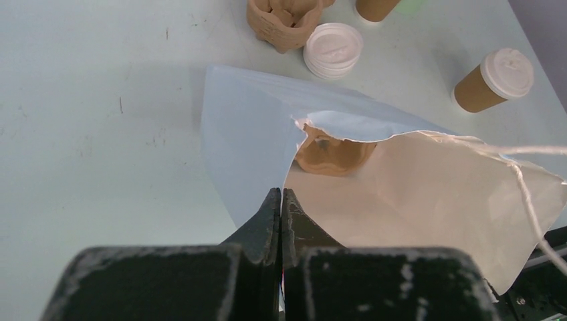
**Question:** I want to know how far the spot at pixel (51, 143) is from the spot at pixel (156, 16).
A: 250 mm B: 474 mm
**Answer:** A

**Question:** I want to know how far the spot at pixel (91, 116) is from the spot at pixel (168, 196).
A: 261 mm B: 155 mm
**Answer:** B

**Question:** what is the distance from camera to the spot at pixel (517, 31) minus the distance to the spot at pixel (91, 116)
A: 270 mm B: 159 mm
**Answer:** A

